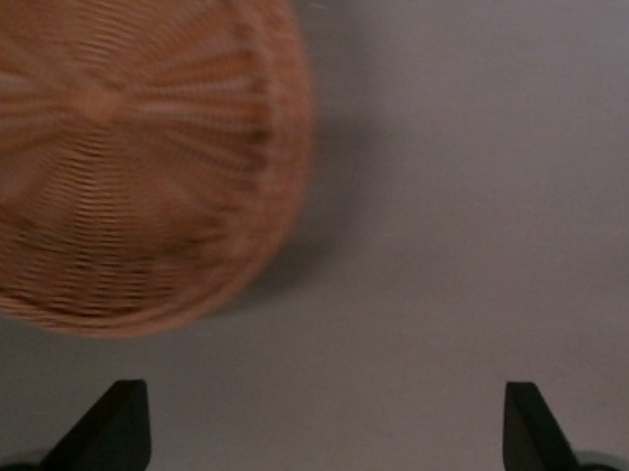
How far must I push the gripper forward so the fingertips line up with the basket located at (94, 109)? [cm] Roughly 24.7 cm.
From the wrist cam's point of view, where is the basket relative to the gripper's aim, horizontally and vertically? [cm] Left: 17.2 cm and up: 7.0 cm.
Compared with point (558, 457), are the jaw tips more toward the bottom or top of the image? Top.
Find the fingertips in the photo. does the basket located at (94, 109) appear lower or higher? Higher.
